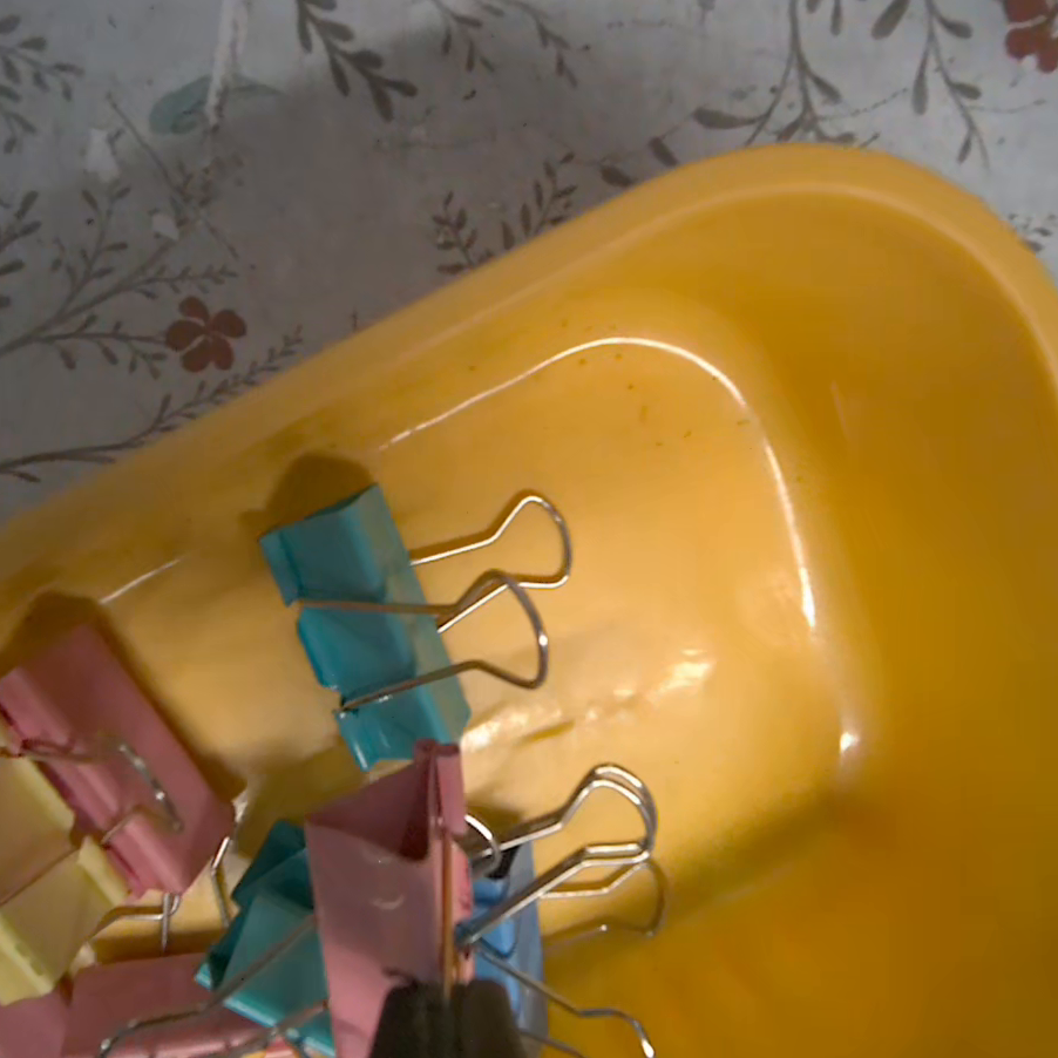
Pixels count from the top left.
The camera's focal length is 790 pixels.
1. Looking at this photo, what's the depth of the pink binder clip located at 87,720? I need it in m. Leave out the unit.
0.147
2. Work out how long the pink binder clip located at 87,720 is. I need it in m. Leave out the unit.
0.050
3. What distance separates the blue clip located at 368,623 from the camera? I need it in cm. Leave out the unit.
15.3
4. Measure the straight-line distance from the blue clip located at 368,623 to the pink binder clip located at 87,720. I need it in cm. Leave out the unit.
5.5
